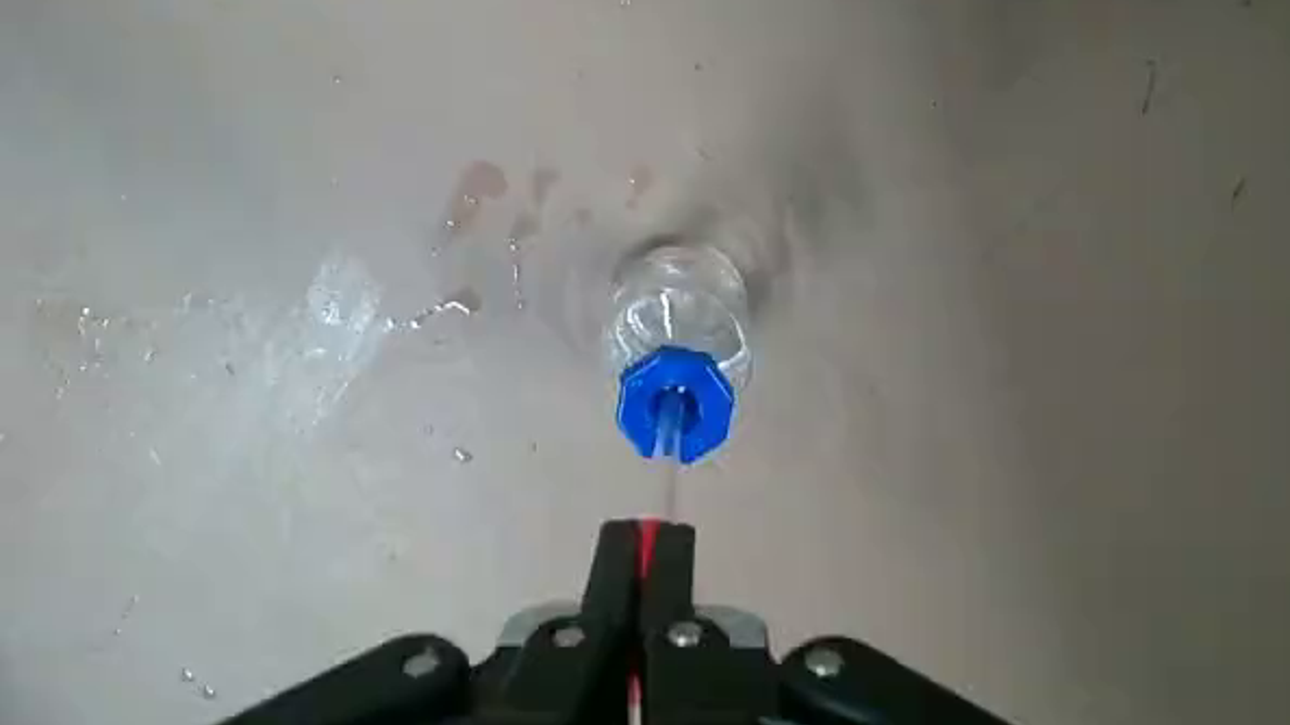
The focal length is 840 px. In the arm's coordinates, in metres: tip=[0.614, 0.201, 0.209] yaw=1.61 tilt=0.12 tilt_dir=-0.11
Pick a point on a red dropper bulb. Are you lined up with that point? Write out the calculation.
Red dropper bulb: at (646, 543)
Going straight down, the gripper lands at: (675, 377)
Gap right in the picture ≈ 0.001 m
Gap up in the picture ≈ 0.013 m, after correcting for the viewing angle (in raw pixels, the point is below the landing spot)
Picture right, in the arm's axes = (cos(yaw), sin(yaw)) = (cos(1.61), sin(1.61)) = (-0.039, 0.999)
Picture up, in the arm's axes = (-sin(yaw), cos(yaw)) = (-0.999, -0.039)
Move = gap right × picture right + gap up × picture up = 0.001 × (-0.039, 0.999) + 0.013 × (-0.999, -0.039) = (-0.013, 0.000) m
Goal = tip + move = (0.614, 0.201) + (-0.013, 0.000) = (0.601, 0.201) m
Distance to move = √((-0.013)² + 0.000²) = 0.013 m
Lined up (within 0.02 m)? 0.013 < 0.02, so yes
